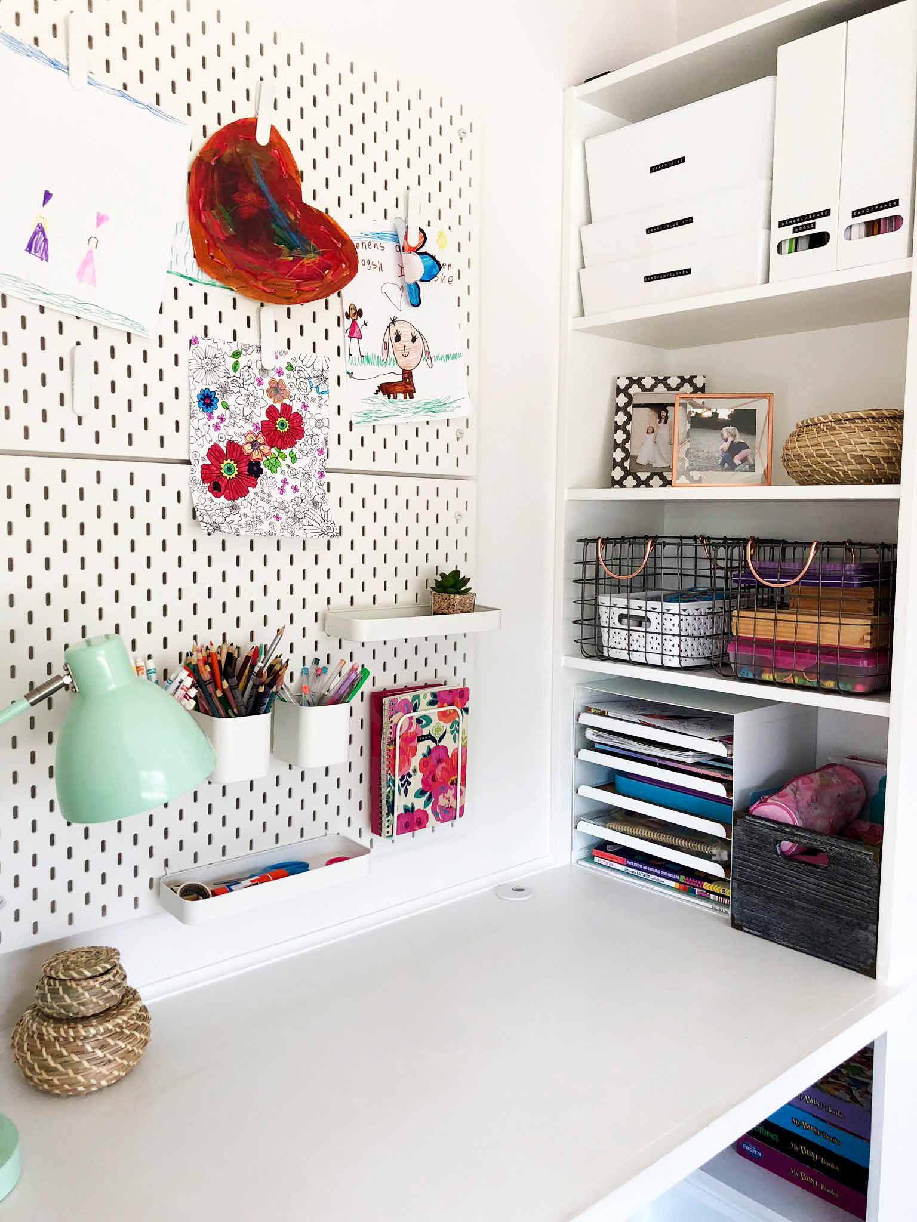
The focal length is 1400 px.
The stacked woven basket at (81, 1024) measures 0.14 m across.
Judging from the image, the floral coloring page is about 0.25 m long.
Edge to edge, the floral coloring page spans 0.18 m.
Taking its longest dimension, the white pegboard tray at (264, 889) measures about 0.27 m.
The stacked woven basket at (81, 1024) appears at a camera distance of 1.57 m.
